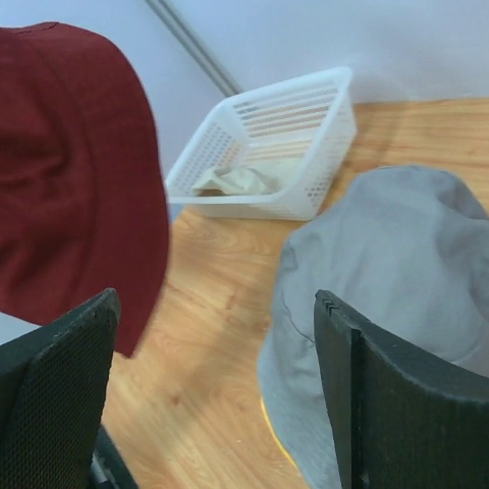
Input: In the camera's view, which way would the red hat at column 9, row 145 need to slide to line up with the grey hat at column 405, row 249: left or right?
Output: Right.
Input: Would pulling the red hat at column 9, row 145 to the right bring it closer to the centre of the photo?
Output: Yes.
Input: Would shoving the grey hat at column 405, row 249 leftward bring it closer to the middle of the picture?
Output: Yes.
